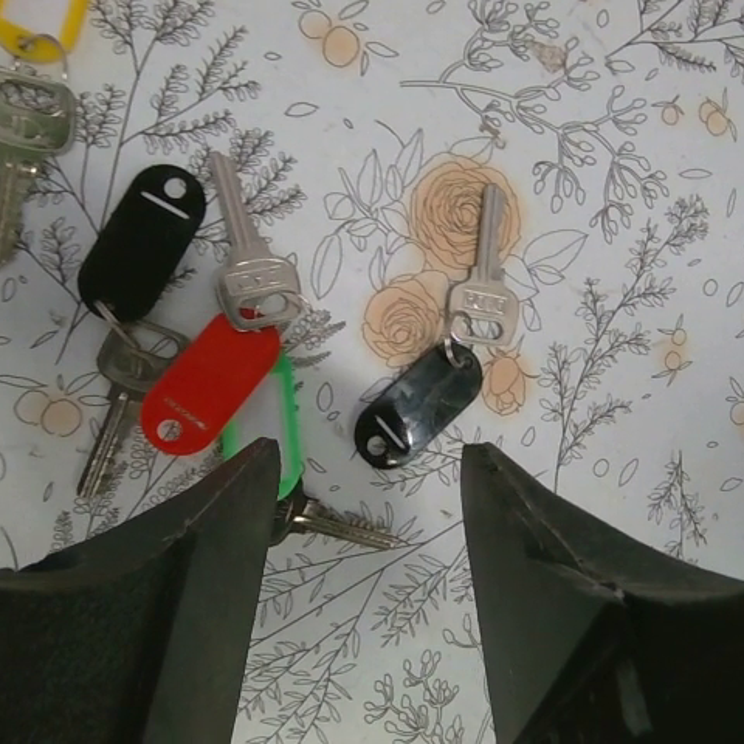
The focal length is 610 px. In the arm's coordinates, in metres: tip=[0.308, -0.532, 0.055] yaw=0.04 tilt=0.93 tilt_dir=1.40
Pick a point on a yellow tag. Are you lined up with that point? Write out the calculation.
Yellow tag: at (56, 24)
Spot straight below the gripper: (334, 443)
Gap right in the image: about -0.079 m
Gap up in the image: about 0.118 m
Image right, in the arm's axes = (cos(yaw), sin(yaw)) = (cos(0.04), sin(0.04)) = (0.999, 0.040)
Image up, in the arm's axes = (-sin(yaw), cos(yaw)) = (-0.040, 0.999)
Move = gap right * image right + gap up * image up = -0.079 * (0.999, 0.040) + 0.118 * (-0.040, 0.999) = (-0.084, 0.115) m
Target = tip + move = (0.308, -0.532) + (-0.084, 0.115) = (0.224, -0.417) m
Length of the move = sqrt((-0.084)^2 + 0.115^2) = 0.142 m
Lined up (within 0.02 m)? 0.142 >= 0.02, so no
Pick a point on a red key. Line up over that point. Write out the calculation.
Red key: at (214, 375)
Spot straight below the gripper: (334, 443)
Gap right in the image: about -0.036 m
Gap up in the image: about 0.020 m
Image right, in the arm's axes = (cos(yaw), sin(yaw)) = (cos(0.04), sin(0.04)) = (0.999, 0.040)
Image up, in the arm's axes = (-sin(yaw), cos(yaw)) = (-0.040, 0.999)
Move = gap right * image right + gap up * image up = -0.036 * (0.999, 0.040) + 0.020 * (-0.040, 0.999) = (-0.037, 0.019) m
Target = tip + move = (0.308, -0.532) + (-0.037, 0.019) = (0.271, -0.513) m
Length of the move = sqrt((-0.037)^2 + 0.019^2) = 0.042 m
Already lined up (within 0.02 m)? 0.042 >= 0.02, so no
